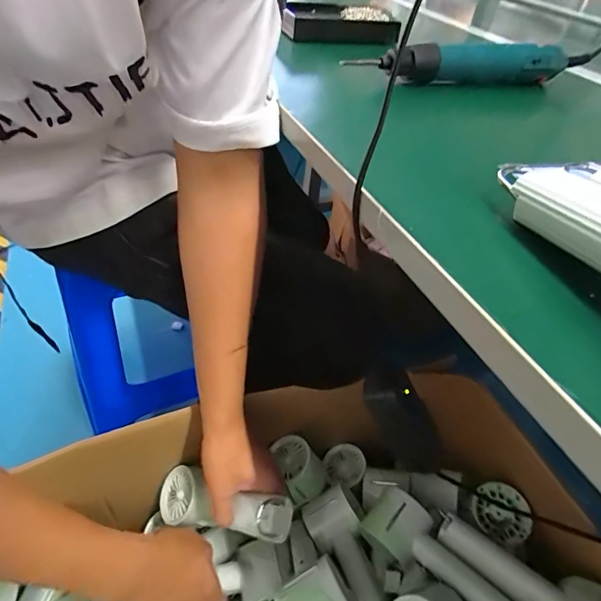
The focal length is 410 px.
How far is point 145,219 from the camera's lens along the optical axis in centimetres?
42.4

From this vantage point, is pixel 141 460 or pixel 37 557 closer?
pixel 37 557

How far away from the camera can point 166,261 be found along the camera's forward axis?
1.426ft

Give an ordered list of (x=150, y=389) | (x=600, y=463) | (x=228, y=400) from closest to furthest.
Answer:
(x=600, y=463) < (x=228, y=400) < (x=150, y=389)

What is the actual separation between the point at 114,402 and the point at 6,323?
523 mm

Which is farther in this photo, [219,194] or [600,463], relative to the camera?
[219,194]

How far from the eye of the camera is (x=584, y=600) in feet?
1.257

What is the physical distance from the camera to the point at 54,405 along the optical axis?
3.076 feet

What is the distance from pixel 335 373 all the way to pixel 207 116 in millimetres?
315

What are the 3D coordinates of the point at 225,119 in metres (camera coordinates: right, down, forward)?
(-0.056, -0.134, 0.306)

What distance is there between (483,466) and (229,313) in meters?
0.367

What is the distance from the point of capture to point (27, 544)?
30.5 centimetres

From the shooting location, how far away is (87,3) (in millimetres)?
213

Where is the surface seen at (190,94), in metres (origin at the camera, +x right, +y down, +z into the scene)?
(-0.077, -0.144, 0.288)

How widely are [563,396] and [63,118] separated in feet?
1.115

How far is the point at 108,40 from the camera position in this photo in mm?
234

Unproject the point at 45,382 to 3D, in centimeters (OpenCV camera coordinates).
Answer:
(-59.5, 19.1, 95.9)

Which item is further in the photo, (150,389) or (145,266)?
(150,389)

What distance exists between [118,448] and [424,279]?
1.388ft

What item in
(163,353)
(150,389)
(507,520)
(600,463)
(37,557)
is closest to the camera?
(600,463)

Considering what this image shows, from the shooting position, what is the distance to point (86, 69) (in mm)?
241

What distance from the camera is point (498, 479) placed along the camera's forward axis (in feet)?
1.606

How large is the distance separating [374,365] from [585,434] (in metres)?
0.327
